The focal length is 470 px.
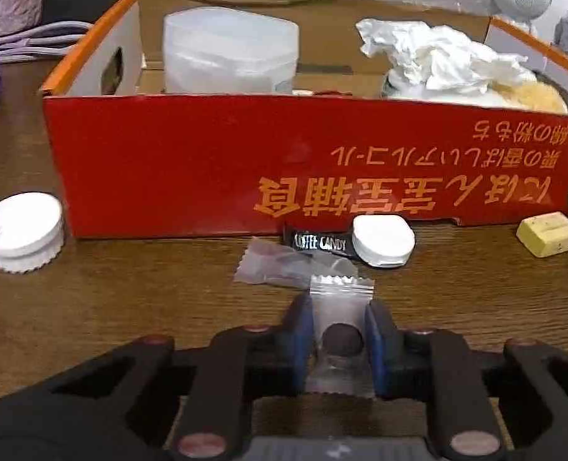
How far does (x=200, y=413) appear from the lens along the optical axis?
0.233 feet

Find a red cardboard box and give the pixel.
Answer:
(229,162)

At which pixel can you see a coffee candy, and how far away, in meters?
[317,242], 0.209 meters

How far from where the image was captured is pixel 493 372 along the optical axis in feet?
0.287

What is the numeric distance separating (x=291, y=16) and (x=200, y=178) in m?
0.235

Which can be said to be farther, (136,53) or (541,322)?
(136,53)

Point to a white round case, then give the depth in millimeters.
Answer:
(382, 242), 204 millimeters

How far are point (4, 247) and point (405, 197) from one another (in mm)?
184

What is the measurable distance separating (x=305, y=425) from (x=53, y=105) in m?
0.149

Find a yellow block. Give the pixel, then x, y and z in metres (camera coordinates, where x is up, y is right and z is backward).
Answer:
(548, 235), at (-0.005, 0.136, -0.214)

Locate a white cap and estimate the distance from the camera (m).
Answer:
(22, 231), 0.184 m

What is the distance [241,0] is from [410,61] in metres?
0.172

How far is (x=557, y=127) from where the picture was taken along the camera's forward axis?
7.75 inches

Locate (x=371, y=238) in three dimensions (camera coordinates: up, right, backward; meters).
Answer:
(-0.004, 0.038, -0.204)

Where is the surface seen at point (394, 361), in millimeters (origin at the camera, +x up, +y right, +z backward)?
(-28, 23, -96)

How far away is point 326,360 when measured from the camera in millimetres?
135

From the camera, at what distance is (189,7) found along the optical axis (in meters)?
0.349

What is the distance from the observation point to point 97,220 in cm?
20.1

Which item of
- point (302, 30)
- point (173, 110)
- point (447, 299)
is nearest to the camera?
point (173, 110)

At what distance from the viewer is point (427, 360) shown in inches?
3.72

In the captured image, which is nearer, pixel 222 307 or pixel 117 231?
pixel 222 307

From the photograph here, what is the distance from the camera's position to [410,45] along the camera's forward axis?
0.831 ft

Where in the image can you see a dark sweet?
[341, 338]
